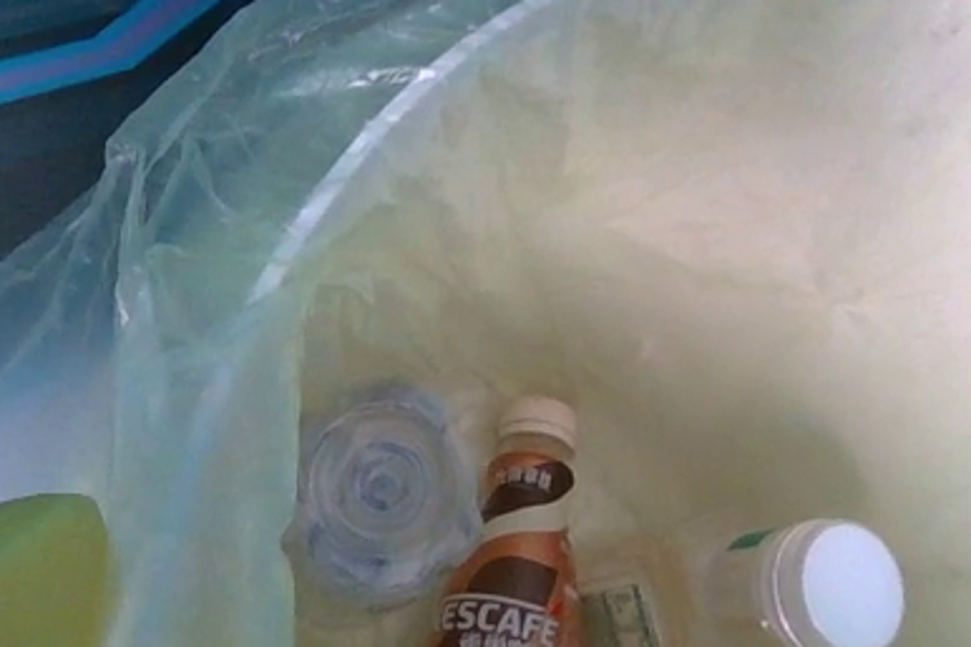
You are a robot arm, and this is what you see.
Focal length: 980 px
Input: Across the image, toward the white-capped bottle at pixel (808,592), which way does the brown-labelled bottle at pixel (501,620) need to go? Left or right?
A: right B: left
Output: A
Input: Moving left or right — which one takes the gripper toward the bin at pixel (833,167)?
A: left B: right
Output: B
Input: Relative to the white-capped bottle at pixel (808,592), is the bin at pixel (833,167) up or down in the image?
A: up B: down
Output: A
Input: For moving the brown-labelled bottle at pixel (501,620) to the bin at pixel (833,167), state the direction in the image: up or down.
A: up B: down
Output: A
